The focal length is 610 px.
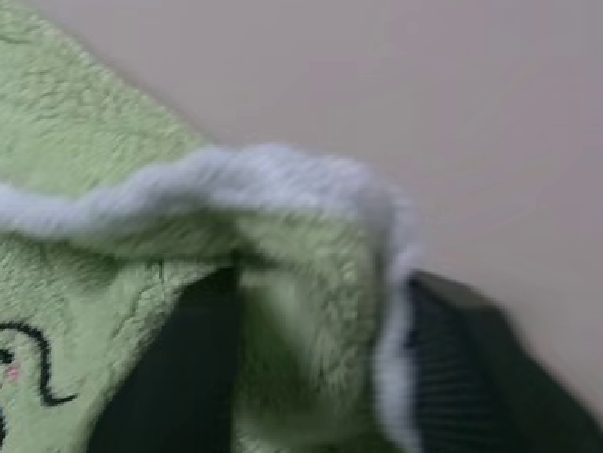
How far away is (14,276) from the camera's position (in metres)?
0.114

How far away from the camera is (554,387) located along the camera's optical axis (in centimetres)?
7.3

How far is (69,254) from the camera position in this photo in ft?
0.358

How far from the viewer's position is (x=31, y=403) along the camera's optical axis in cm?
10.9

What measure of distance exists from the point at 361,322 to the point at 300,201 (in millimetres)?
19

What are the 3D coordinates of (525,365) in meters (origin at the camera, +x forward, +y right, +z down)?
(0.074, 0.027, 0.017)

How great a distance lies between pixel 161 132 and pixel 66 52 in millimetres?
31

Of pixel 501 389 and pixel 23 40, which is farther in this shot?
pixel 23 40

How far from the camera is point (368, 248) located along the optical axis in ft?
0.286

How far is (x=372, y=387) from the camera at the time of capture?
0.088 m

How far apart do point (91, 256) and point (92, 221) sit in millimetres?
10

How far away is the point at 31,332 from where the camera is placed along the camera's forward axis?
11.2 cm

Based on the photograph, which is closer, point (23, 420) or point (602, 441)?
point (602, 441)

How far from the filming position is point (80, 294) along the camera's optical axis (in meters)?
0.107

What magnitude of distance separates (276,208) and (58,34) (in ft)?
0.244

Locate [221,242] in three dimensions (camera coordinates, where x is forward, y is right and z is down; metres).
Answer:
(0.091, -0.012, 0.002)

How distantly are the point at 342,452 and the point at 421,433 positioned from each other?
0.84 inches

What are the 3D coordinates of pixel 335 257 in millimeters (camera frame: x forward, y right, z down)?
(84, 5, 4)

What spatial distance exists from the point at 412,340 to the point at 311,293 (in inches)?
0.58

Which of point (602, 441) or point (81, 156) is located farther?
point (81, 156)

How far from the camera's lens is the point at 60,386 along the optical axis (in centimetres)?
10.8
